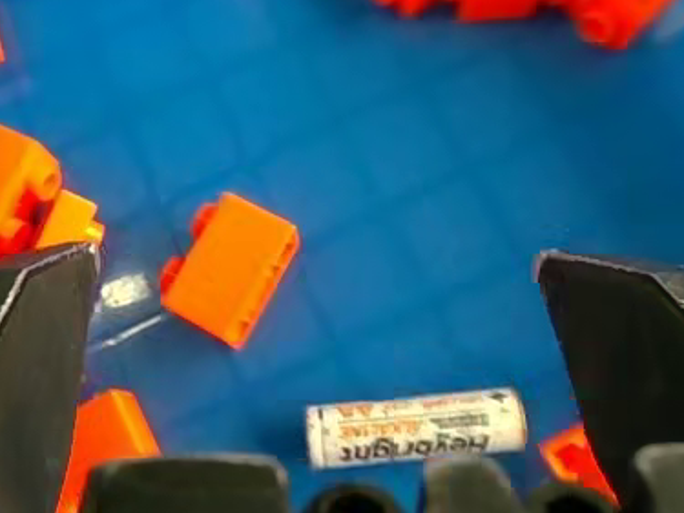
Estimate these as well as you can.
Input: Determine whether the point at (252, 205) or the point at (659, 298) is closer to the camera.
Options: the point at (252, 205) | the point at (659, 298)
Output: the point at (659, 298)
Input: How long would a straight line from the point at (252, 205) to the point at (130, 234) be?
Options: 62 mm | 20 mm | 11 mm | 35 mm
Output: 35 mm
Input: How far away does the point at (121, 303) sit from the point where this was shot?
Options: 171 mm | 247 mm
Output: 171 mm
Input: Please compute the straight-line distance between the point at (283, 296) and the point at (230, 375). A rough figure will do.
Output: 23 mm.
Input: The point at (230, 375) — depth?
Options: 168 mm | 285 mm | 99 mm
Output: 168 mm
